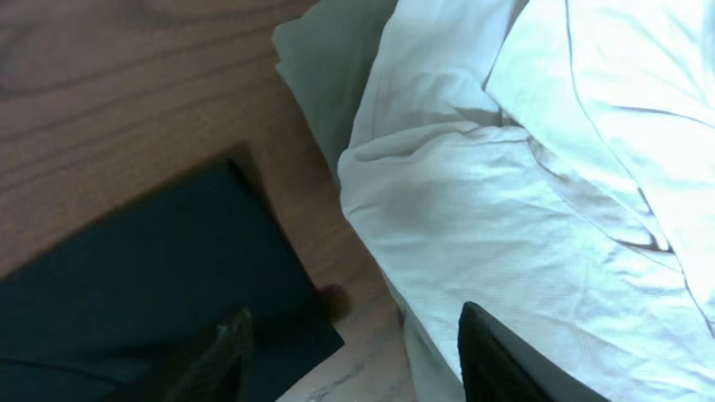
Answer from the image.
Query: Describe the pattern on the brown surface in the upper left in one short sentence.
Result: It has dark, streaky wood grain lines.
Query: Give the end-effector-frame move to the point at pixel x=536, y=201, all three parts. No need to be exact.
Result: Approximately 0.08 m to the right, 0.00 m up and 0.07 m forward.
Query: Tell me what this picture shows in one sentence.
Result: Two dark gripper fingers reach in from the bottom edge over a brown wood-grain surface, with dark folded cloth on the left and creased white fabric on the right.
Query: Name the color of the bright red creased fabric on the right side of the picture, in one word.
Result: White
